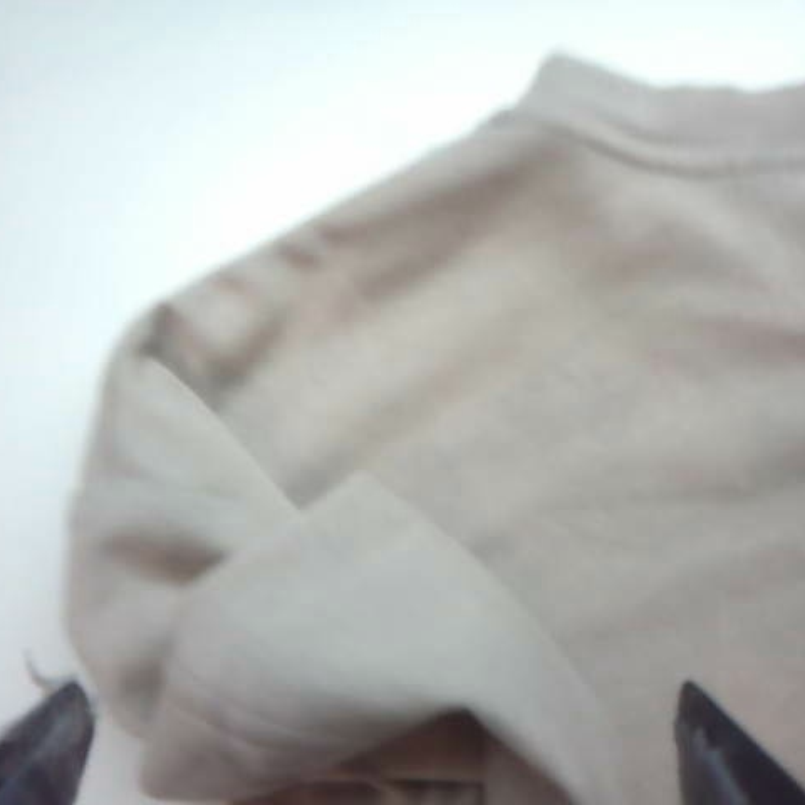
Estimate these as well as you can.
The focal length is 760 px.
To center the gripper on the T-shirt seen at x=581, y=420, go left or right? right
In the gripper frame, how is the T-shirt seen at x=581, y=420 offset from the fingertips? right: 4.3 cm; down: 2.2 cm; forward: 11.1 cm
